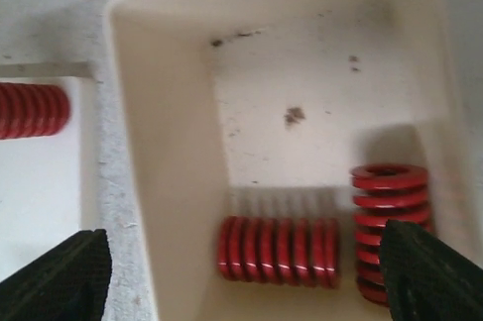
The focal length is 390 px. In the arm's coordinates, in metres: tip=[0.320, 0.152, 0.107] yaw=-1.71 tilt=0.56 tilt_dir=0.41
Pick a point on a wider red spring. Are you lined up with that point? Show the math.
Wider red spring: pixel (260, 251)
Where the gripper would land: (303, 178)
Gap right in the image: about -0.014 m
Gap up in the image: about -0.028 m
Image right, in the arm's axes = (cos(yaw), sin(yaw)) = (cos(-1.71), sin(-1.71)) = (-0.139, -0.990)
Image up, in the arm's axes = (-sin(yaw), cos(yaw)) = (0.990, -0.139)
Move = gap right * image right + gap up * image up = -0.014 * (-0.139, -0.990) + (-0.028) * (0.990, -0.139) = (-0.026, 0.018) m
Goal = tip + move = (0.320, 0.152) + (-0.026, 0.018) = (0.294, 0.170) m
Distance to move = sqrt((-0.026)^2 + 0.018^2) = 0.032 m
Lined up (within 0.02 m)? 0.032 >= 0.02, so no
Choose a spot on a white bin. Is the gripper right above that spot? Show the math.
White bin: pixel (326, 16)
Where the gripper would land: (303, 178)
Gap right in the image: about 0.012 m
Gap up in the image: about 0.077 m
Image right, in the arm's axes = (cos(yaw), sin(yaw)) = (cos(-1.71), sin(-1.71)) = (-0.139, -0.990)
Image up, in the arm's axes = (-sin(yaw), cos(yaw)) = (0.990, -0.139)
Move = gap right * image right + gap up * image up = 0.012 * (-0.139, -0.990) + 0.077 * (0.990, -0.139) = (0.075, -0.023) m
Goal = tip + move = (0.320, 0.152) + (0.075, -0.023) = (0.395, 0.129) m
Distance to move = sqrt(0.075^2 + (-0.023)^2) = 0.078 m
Lined up (within 0.02 m)? 0.078 >= 0.02, so no
